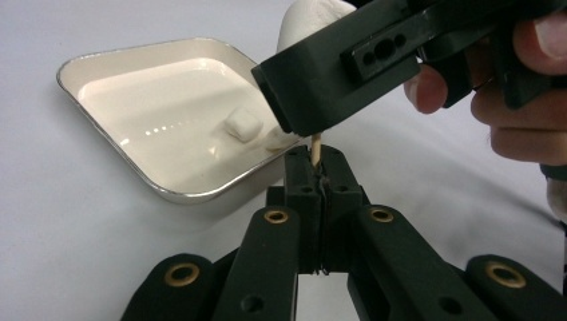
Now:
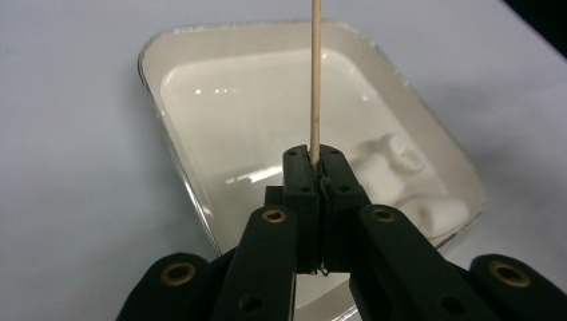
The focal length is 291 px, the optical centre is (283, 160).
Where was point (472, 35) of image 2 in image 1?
hidden
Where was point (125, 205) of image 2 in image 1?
[66, 168]
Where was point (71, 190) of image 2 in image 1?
[22, 166]
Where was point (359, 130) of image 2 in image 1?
[234, 104]
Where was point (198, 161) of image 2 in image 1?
[116, 136]
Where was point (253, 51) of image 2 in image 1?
[145, 67]
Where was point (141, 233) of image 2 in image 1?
[82, 182]
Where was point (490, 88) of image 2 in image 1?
hidden
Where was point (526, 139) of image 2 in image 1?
hidden
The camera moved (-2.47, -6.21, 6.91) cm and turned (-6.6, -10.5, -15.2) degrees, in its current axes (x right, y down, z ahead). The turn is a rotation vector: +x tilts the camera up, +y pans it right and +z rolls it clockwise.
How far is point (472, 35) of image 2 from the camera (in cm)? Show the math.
In image 1: hidden, so can't triangulate
Depth by eye ≈ 30.5 cm
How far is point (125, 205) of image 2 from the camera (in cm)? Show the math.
In image 1: (66, 168)
Lens distortion: small
Without the rotation = (66, 168) rotated by (6.6, 10.5, 15.2) degrees = (146, 90)
Disparity in y = 90 - 205 = -115 px
Pixels from centre = 90 - 160 = -70 px
Depth = (focal length · move down - pixels from centre · move ahead) / disparity = (291 · (-6.21) - (-70) · 6.91) / (-115) = (-1807.11 - (-483.7)) / (-115) = -1323.41 / (-115) = 11.5 cm
